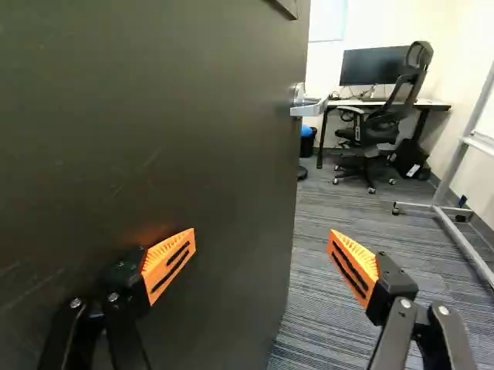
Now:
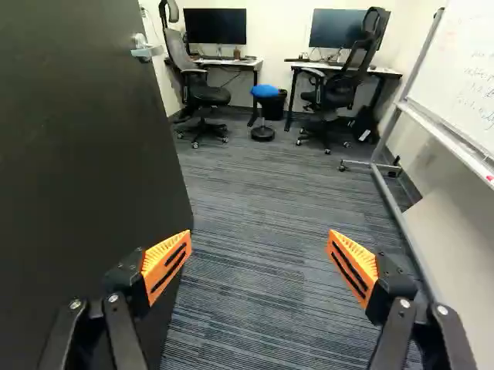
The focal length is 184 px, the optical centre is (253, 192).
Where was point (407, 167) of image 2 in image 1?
[482, 210]
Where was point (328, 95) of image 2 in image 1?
[369, 131]
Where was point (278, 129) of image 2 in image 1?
[309, 167]
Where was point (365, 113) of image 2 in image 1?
[409, 147]
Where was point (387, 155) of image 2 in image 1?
[448, 195]
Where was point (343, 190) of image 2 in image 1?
[405, 241]
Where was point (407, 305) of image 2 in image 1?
on the gripper
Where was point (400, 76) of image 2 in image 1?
[449, 107]
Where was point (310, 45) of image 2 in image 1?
[341, 84]
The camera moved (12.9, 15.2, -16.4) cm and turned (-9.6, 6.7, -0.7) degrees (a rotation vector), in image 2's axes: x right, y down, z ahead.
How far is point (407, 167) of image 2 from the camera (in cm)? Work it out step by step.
In image 1: (482, 210)
Lens distortion: too large to triangulate
Depth ≈ 169.3 cm
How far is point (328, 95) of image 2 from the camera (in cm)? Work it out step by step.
In image 1: (369, 131)
Lens distortion: small
Corrected for the turn = (369, 131) rotated by (9.6, -6.7, 0.7) degrees = (349, 101)
Parallax in x = 349 − 328 = 21 px
Pixels from centre = 349 − 253 = 96 px
Depth = (focal length × move right − pixels from centre × move ahead) / parallax = (184 × 12.9 − 96 × (-16.4)) / 21 = (2373.6 − (-1574.4)) / 21 = 3948 / 21 = 188.0 cm
